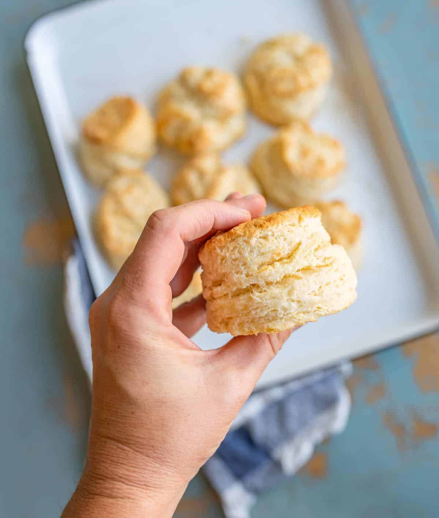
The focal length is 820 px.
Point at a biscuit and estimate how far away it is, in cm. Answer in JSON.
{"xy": [275, 273], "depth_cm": 32.6}
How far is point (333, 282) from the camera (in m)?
0.33
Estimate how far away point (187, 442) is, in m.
0.33
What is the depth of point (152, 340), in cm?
32.2
